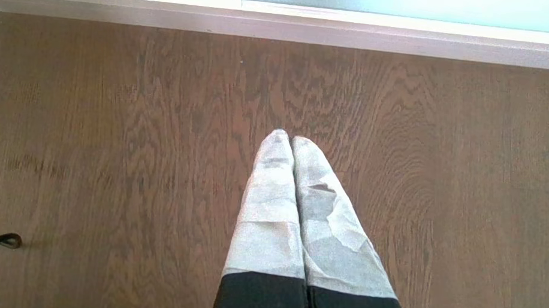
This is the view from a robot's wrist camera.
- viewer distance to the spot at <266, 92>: 67.8 cm
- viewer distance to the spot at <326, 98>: 69.7 cm
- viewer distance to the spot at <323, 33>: 68.5 cm
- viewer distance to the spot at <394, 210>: 67.0 cm
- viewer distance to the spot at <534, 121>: 73.2 cm
